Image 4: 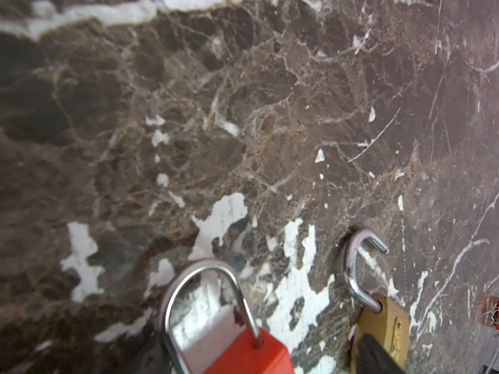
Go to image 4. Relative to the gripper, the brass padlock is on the right.
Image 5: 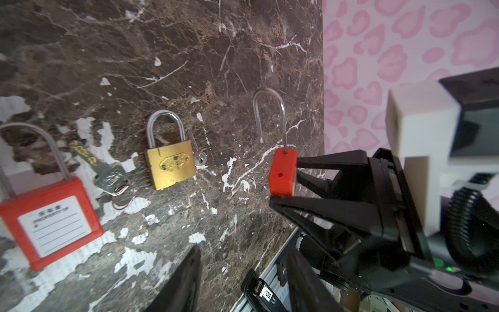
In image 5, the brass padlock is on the left.
